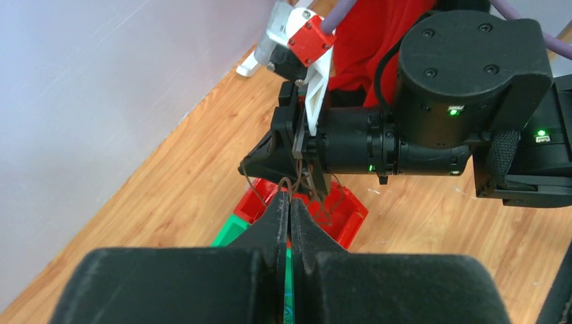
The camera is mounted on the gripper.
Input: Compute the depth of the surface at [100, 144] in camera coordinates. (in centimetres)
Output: 49.6 cm
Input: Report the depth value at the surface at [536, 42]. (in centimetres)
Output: 13.9 cm
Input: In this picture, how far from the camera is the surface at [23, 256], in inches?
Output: 19.3 in
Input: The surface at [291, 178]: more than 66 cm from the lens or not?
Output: no
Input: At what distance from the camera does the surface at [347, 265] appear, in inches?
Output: 1.3 in
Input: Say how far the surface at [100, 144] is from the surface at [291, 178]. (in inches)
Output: 15.6 in
